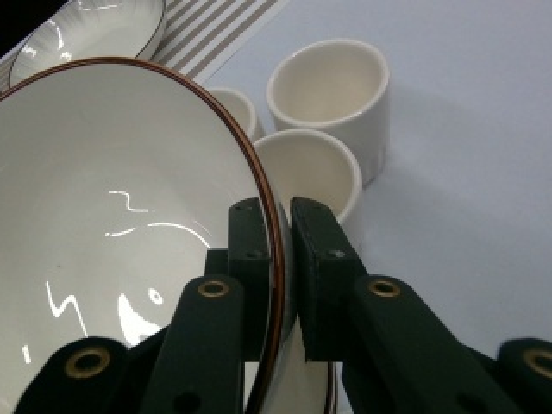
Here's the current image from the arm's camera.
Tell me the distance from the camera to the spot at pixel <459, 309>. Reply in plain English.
The camera is separated from the spot at pixel <459, 309> by 0.193 metres.
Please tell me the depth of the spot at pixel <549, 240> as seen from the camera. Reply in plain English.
Looking through the camera, the spot at pixel <549, 240> is about 0.199 metres away.
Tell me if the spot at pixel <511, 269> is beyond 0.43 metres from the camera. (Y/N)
N
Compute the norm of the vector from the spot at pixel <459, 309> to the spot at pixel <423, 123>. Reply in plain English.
The direct distance between the spot at pixel <459, 309> and the spot at pixel <423, 123> works out to 0.121 metres.
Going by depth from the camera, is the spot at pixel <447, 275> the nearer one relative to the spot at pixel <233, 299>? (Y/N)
N
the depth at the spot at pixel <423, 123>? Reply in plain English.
Relative to the camera, the spot at pixel <423, 123> sits at a depth of 0.251 metres.
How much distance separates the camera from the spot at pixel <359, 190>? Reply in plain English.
The distance from the camera to the spot at pixel <359, 190> comes out to 0.162 metres.
